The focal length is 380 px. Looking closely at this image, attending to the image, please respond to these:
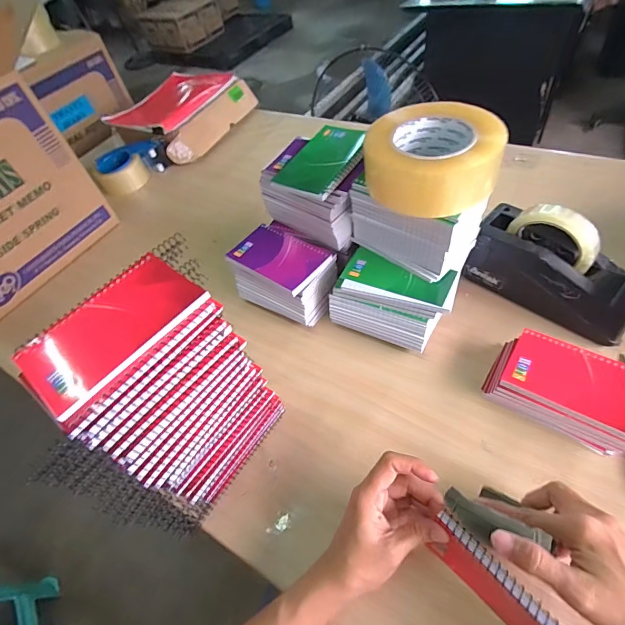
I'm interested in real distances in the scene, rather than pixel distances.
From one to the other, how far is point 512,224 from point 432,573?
1.330ft

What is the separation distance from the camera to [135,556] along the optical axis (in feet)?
4.420

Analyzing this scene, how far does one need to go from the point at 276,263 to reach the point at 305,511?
0.305 meters

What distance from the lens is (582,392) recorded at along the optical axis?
1.290 feet

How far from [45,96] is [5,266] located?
717mm

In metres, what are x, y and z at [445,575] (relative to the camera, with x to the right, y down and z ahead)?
(0.124, 0.244, 0.354)

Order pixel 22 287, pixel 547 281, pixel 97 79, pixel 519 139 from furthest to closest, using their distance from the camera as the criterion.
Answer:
1. pixel 519 139
2. pixel 97 79
3. pixel 22 287
4. pixel 547 281

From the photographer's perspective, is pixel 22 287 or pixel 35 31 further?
pixel 35 31

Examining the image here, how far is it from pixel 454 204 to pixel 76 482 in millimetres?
391

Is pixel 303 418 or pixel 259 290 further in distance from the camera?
pixel 259 290

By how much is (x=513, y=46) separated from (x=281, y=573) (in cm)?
226.1

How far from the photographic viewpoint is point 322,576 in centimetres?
32.2

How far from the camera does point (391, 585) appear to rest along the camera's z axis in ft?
1.157

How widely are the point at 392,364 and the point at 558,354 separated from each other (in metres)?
0.187

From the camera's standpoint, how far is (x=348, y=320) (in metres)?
0.509

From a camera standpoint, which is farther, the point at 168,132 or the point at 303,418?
the point at 168,132

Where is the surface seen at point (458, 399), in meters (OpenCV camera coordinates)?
(0.174, 0.104, 0.453)

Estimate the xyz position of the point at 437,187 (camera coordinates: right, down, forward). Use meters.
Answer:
(0.121, -0.121, 0.369)

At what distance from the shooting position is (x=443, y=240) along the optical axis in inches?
15.69

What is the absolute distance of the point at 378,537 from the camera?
1.044 ft

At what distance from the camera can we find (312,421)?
470 millimetres

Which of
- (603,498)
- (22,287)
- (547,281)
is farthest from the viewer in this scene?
(22,287)

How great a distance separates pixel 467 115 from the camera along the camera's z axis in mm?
385
